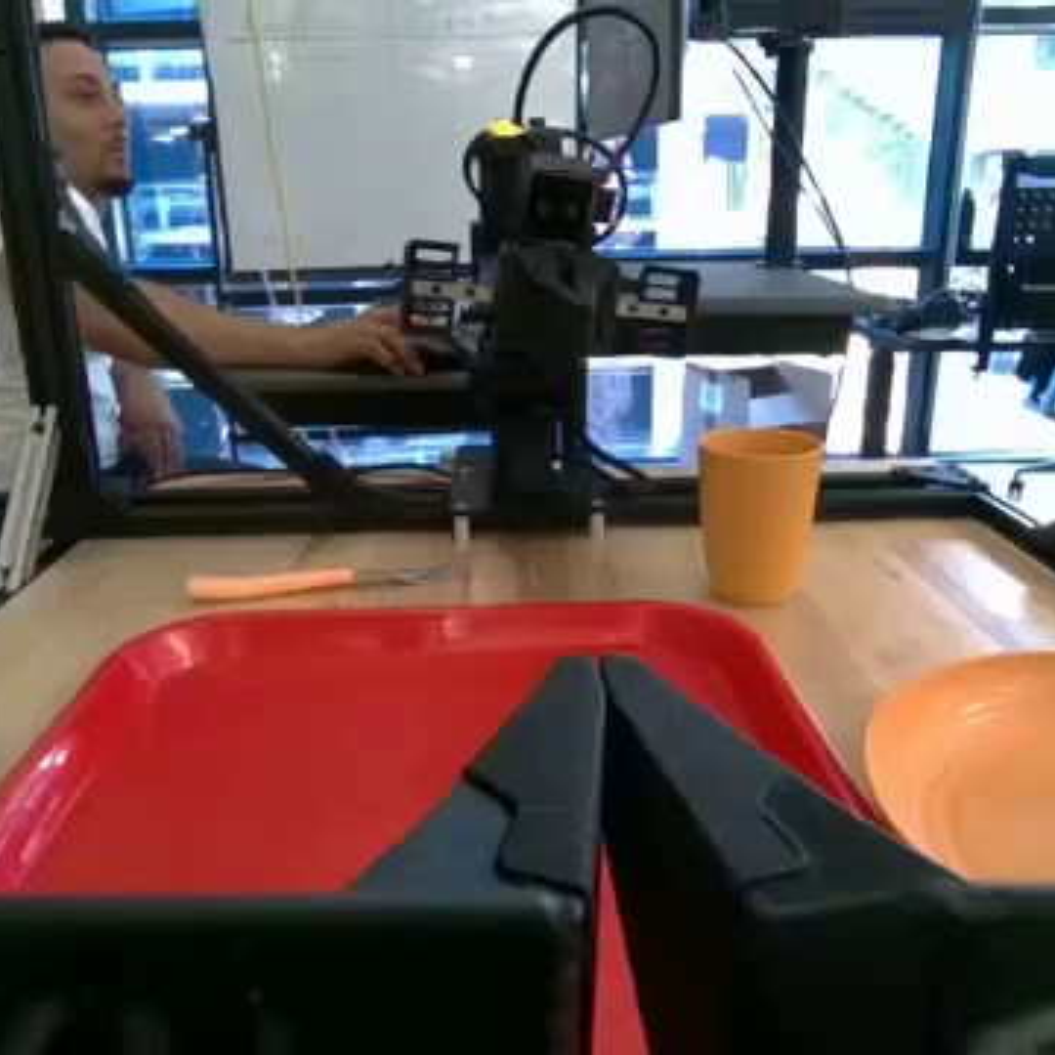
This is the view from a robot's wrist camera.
Length of the cup at (763,464), in m? No need to be exact. Use a full sentence.

Lengthwise, the cup at (763,464) comes in at around 0.12 m.

Could a parallel gripper set to 0.05 m close around the cup at (763,464)? Write 1 for yes and 0 for no.

0

I'd like to know the distance between the cup at (763,464) and the orange handle at (247,587). (in m) No need to be exact. Reply in plain English.

Straight-line distance, the cup at (763,464) to the orange handle at (247,587): 0.35 m.

